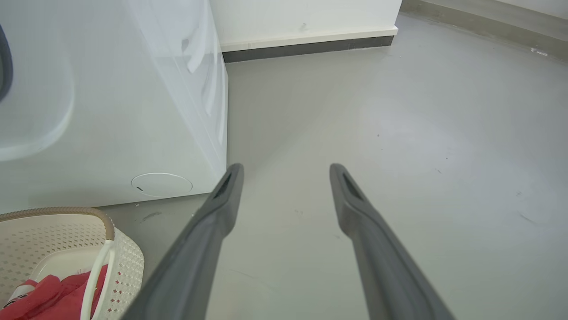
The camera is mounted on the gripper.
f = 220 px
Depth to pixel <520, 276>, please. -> About 16.3in
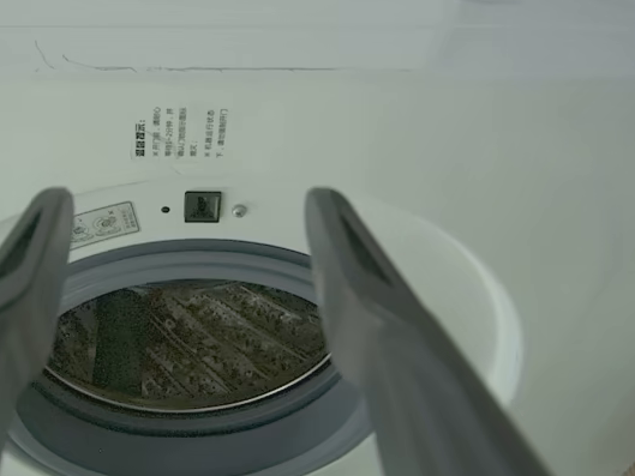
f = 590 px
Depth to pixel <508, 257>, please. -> About 16.2in
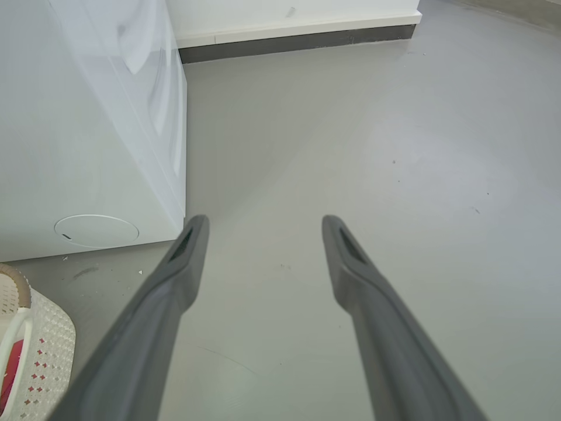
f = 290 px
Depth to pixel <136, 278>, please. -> About 19.0in
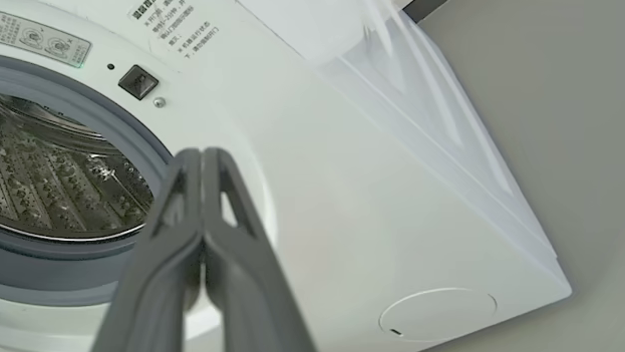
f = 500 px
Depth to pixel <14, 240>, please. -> About 22.5in
